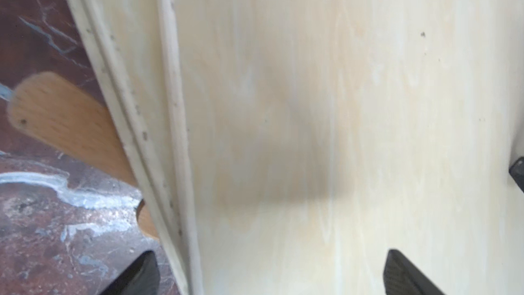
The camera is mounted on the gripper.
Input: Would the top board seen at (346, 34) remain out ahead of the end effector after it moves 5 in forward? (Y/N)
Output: N
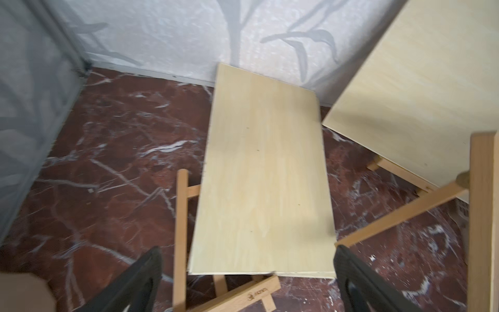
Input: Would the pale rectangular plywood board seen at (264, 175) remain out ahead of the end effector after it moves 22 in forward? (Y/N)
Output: N
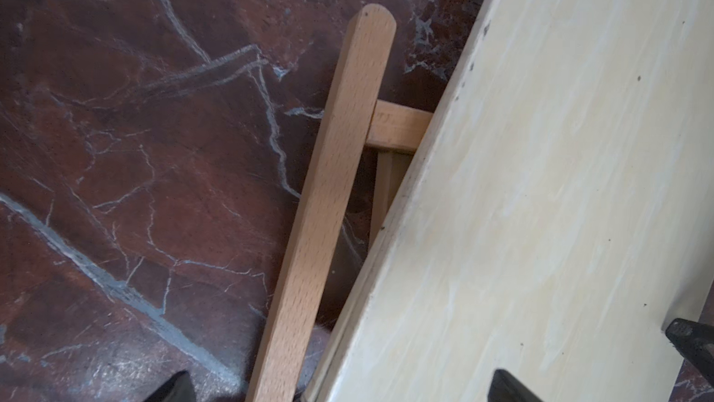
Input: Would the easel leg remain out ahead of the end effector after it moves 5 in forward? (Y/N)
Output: N
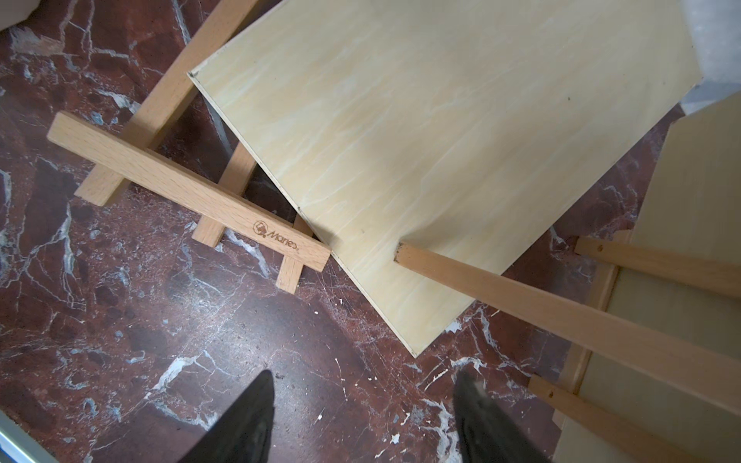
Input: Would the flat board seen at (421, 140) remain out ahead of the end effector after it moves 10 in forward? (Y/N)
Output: N
